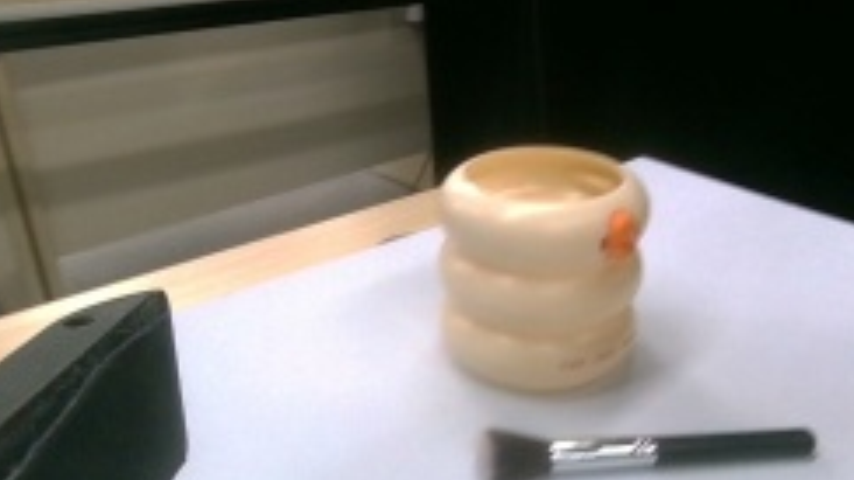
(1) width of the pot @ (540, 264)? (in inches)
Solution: around 3.8 inches
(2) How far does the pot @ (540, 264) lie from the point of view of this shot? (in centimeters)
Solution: around 33.7 centimeters
